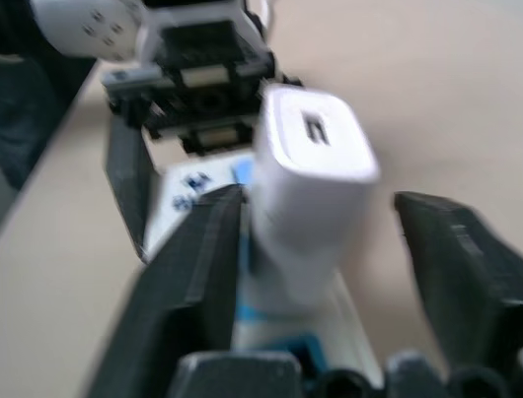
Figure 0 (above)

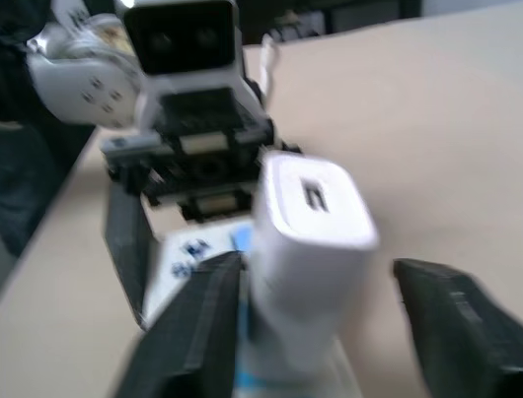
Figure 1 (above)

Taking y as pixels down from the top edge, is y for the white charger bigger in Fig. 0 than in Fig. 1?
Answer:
No.
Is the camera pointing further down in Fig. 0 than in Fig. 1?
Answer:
Yes.
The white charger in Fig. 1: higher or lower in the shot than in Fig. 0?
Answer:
Lower.
